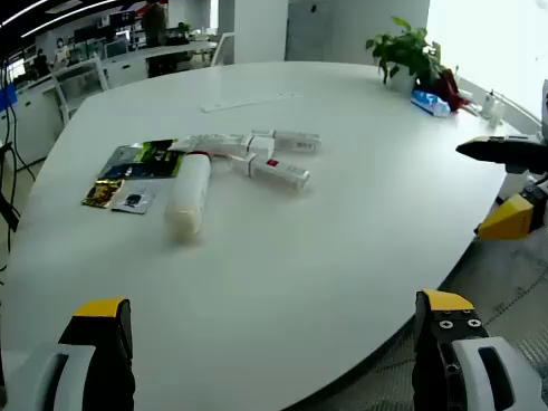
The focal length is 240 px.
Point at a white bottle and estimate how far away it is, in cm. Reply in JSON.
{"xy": [188, 196], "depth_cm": 25.7}
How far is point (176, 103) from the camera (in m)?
0.606
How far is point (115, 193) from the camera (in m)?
0.307
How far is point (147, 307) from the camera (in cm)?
18.7
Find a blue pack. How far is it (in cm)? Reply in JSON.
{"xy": [430, 102], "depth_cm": 69.3}
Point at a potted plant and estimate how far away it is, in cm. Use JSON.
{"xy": [402, 54], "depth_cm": 75.9}
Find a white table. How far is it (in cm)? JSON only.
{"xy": [279, 288], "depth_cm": 21.7}
